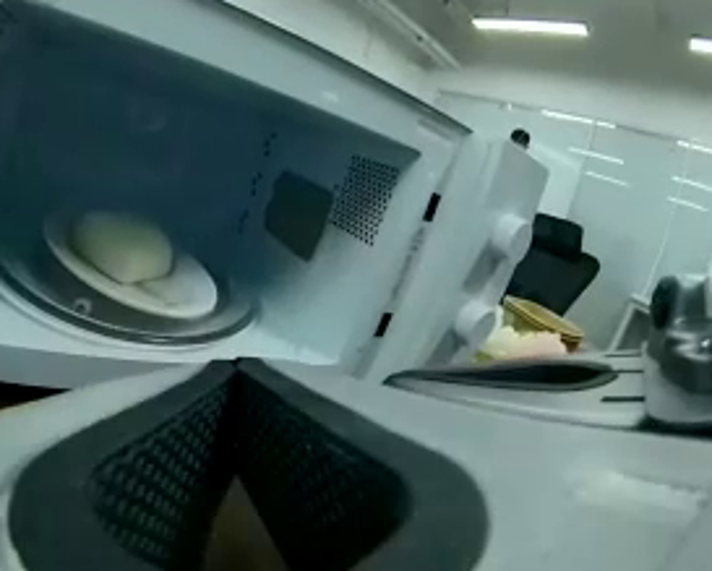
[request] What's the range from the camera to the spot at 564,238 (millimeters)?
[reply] 1870 millimeters
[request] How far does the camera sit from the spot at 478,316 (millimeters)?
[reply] 340 millimeters
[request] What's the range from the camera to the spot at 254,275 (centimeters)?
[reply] 43.6 centimeters
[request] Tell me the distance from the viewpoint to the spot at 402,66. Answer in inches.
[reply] 181.6 inches
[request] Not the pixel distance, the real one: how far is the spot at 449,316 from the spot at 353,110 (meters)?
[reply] 0.190 meters
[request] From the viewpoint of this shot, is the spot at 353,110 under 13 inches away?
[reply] yes
